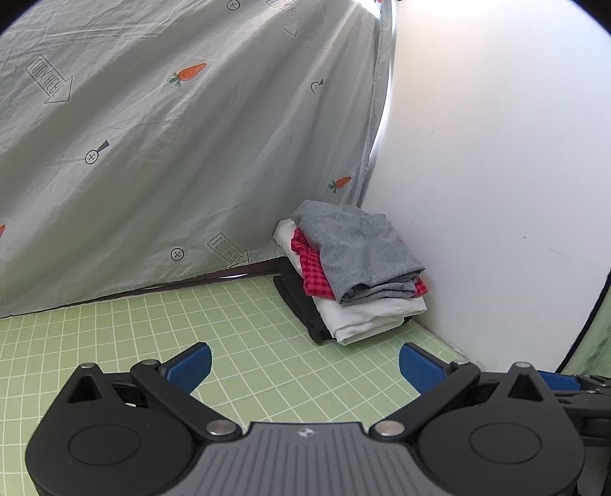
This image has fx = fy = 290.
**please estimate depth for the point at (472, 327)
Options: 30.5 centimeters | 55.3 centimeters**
55.3 centimeters

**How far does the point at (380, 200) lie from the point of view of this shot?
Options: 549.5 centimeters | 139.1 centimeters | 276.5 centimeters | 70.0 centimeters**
70.0 centimeters

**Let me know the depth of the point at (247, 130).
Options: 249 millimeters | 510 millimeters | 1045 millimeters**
510 millimeters

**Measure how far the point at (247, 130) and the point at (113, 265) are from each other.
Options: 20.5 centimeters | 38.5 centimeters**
38.5 centimeters

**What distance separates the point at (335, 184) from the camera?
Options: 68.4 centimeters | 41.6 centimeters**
68.4 centimeters

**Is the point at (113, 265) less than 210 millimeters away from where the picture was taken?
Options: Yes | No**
No

